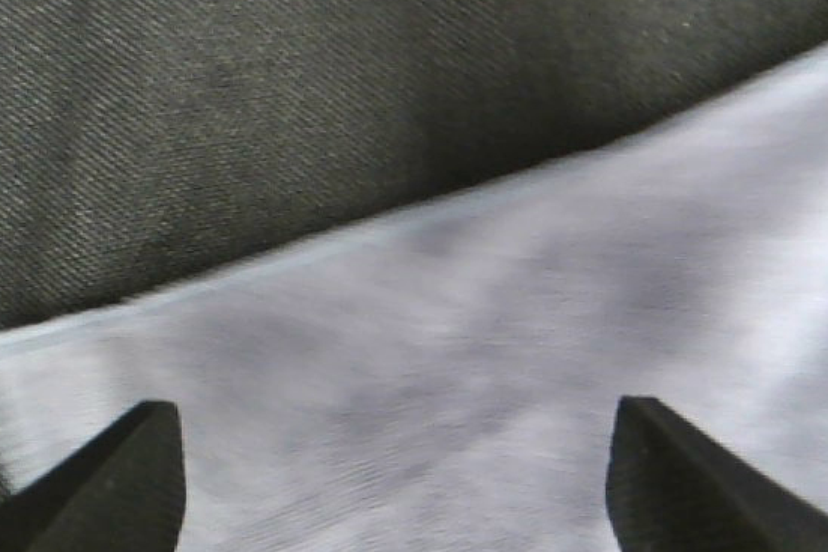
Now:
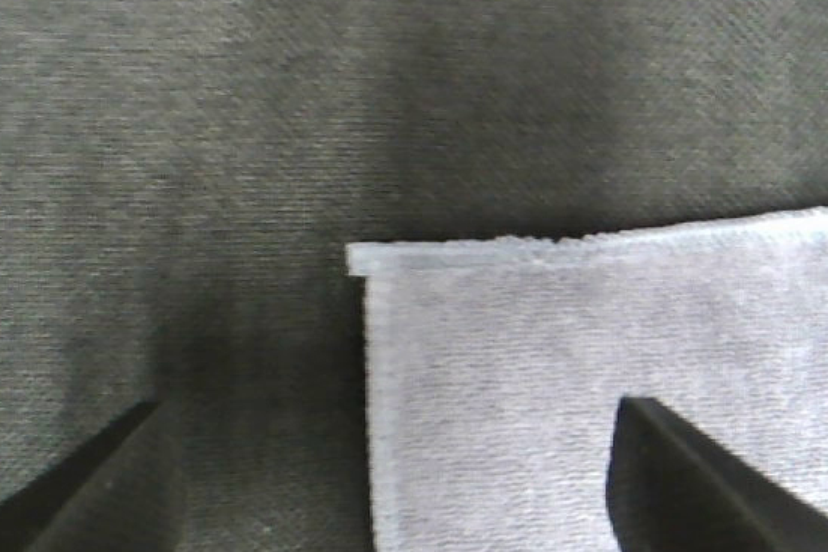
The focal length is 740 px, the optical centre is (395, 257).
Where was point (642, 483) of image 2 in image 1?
on the gripper
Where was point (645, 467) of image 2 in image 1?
on the gripper
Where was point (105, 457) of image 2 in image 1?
on the gripper
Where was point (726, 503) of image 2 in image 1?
on the gripper
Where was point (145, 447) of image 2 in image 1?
on the gripper
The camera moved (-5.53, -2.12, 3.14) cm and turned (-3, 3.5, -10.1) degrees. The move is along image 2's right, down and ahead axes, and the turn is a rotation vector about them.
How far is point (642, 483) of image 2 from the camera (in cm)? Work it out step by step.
Match in image 1: it moves with the camera, so can't triangulate
Depth ~ 10.8 cm
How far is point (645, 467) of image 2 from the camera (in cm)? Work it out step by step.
Match in image 1: it moves with the camera, so can't triangulate
Depth ~ 10.7 cm
